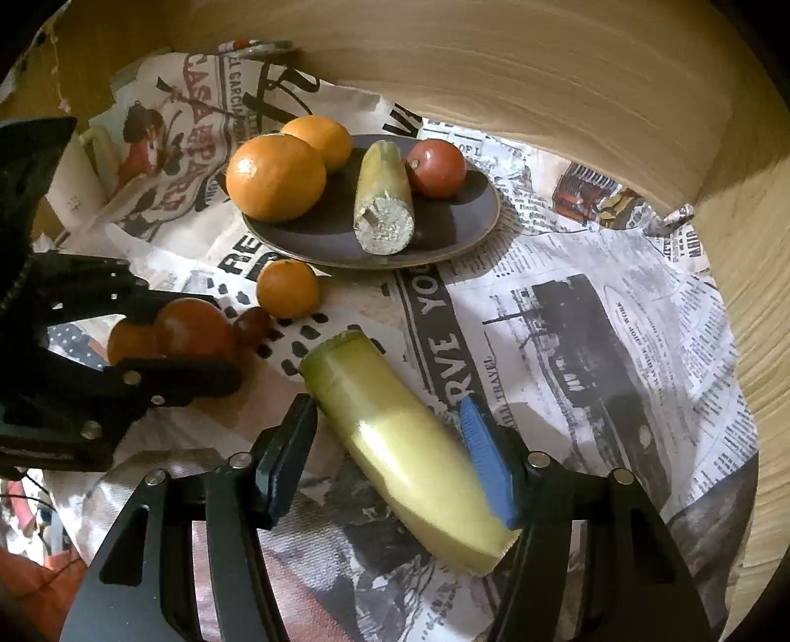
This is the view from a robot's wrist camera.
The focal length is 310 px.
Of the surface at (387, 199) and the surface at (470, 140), the surface at (387, 199) is higher.
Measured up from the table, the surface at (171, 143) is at 4.1 centimetres.
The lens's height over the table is 13.2 centimetres.
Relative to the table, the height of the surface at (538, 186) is 0.0 centimetres.
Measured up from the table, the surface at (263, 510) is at 5.5 centimetres.
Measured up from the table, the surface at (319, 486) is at 0.0 centimetres.
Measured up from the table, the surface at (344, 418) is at 2.1 centimetres.
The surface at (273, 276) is 2.3 centimetres above the table.
